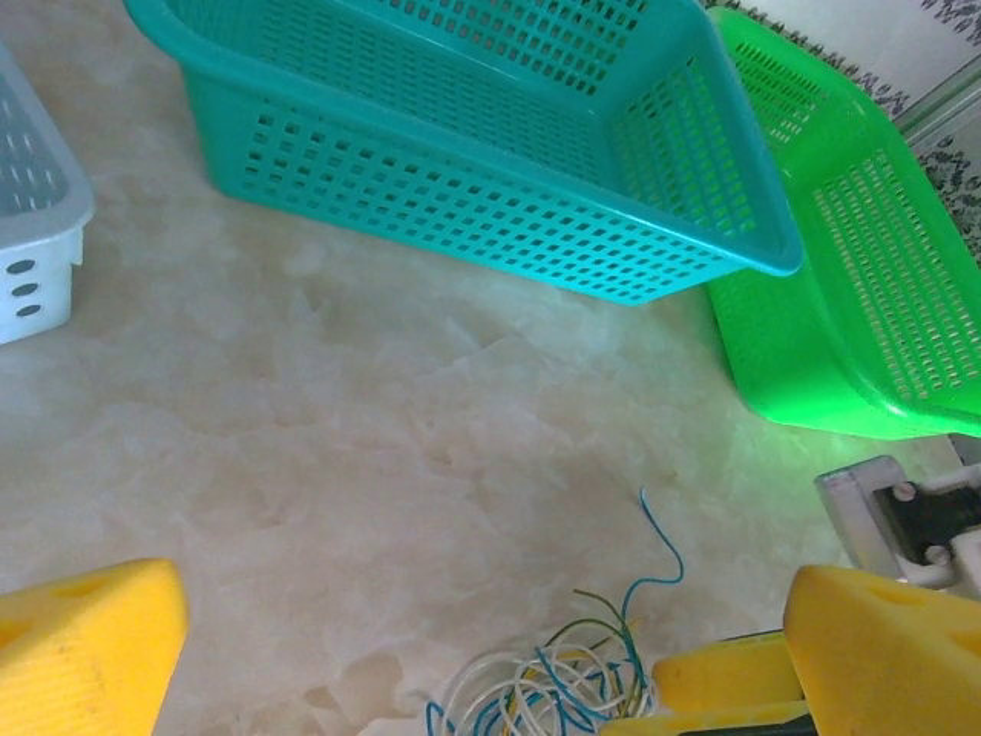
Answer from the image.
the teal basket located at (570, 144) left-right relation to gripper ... Right
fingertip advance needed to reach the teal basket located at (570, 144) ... 42.8 cm
